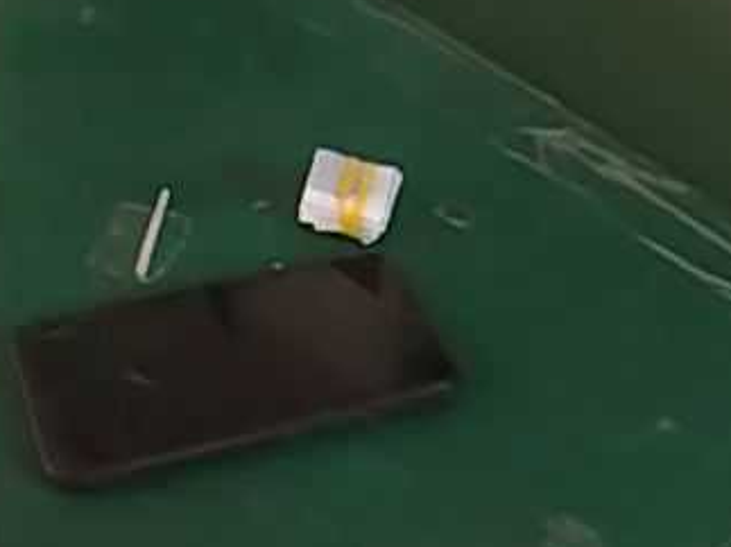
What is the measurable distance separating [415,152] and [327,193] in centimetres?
7.0

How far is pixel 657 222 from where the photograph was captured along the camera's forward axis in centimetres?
57.1

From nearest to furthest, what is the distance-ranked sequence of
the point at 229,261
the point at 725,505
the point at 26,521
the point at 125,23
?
the point at 26,521
the point at 725,505
the point at 229,261
the point at 125,23

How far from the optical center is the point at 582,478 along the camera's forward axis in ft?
1.545

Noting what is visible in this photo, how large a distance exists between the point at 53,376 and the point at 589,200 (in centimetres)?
25.4

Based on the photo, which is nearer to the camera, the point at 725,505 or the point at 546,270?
the point at 725,505

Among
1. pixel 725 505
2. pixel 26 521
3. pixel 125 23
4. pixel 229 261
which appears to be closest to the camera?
pixel 26 521

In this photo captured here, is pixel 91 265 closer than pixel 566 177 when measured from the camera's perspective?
Yes

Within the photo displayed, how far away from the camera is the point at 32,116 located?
0.565 metres

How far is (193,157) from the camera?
56.1 cm

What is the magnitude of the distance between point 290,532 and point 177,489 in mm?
43

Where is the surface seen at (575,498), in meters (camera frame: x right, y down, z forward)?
(0.076, 0.082, 0.464)

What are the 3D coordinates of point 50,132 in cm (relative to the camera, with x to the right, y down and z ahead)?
(-14.1, -6.4, 55.8)

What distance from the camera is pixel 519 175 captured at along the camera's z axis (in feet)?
1.899

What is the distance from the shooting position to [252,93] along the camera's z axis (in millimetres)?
600

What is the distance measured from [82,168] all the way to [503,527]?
23.9 cm

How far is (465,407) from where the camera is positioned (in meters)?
0.482

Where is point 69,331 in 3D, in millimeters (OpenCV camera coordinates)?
(-113, 22, 472)

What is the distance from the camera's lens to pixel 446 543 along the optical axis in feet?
1.448

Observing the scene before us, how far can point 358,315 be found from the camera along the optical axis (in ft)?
1.595

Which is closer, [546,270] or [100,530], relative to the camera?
[100,530]

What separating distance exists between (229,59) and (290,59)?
3.3cm

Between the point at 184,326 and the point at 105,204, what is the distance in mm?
90
